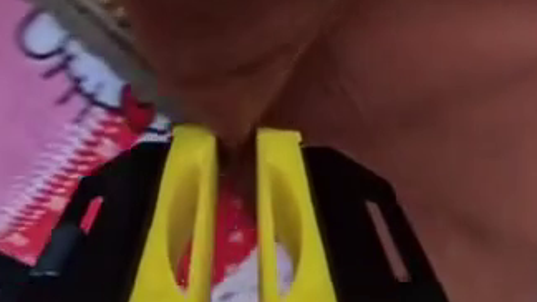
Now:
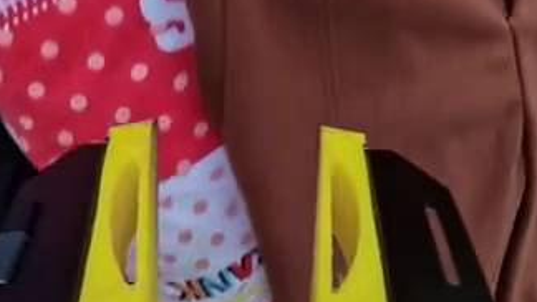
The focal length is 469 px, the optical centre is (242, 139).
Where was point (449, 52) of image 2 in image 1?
[496, 88]
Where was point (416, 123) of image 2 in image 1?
[470, 164]
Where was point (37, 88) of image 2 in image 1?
hidden
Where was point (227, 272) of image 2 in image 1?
out of view
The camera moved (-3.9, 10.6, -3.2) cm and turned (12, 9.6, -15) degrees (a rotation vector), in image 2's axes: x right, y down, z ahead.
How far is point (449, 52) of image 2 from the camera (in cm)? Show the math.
In image 1: (496, 88)
Lens distortion: too large to triangulate
Depth by eye ≈ 27.2 cm
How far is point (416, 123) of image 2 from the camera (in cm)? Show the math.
In image 1: (470, 164)
Lens distortion: too large to triangulate
Depth by eye ≈ 29.1 cm
